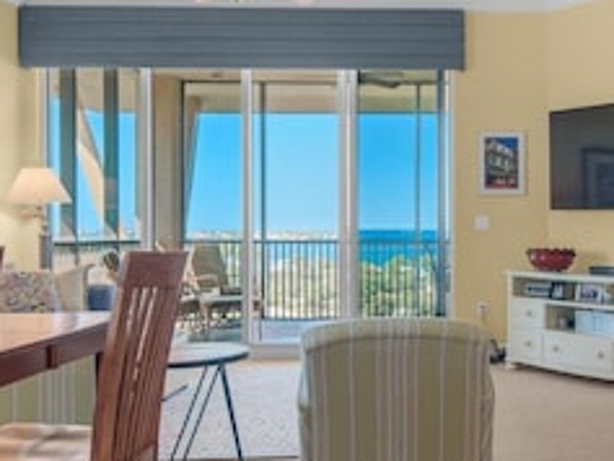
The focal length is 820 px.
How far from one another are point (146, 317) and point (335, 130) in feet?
16.9

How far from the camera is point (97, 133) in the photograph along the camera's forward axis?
7397 mm

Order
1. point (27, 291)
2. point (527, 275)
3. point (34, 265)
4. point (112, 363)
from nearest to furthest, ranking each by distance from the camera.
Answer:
point (112, 363)
point (27, 291)
point (527, 275)
point (34, 265)

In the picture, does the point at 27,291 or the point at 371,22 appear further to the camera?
the point at 371,22

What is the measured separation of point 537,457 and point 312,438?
127 cm

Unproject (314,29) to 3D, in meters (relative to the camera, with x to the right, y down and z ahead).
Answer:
(0.10, -1.63, 6.82)

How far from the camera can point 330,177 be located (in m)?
7.05

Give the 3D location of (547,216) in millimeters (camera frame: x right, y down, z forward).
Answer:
(1979, -116, 6528)

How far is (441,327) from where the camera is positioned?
3.06m

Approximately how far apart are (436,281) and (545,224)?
3.41ft

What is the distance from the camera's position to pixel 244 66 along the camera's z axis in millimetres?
6868

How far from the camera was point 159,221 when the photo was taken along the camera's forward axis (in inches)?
287

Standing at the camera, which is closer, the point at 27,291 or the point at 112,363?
the point at 112,363

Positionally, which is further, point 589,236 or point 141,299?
point 589,236

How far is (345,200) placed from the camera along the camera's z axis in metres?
6.97

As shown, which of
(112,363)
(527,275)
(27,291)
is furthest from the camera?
(527,275)

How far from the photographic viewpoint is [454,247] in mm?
6660

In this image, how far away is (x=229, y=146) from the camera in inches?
285

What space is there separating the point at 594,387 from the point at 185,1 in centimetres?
436

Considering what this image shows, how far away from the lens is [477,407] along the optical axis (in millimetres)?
3083

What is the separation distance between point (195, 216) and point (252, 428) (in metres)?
3.01

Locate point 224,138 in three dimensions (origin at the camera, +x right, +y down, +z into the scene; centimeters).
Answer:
(-66, -78, 726)

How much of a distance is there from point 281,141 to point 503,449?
3.90 metres
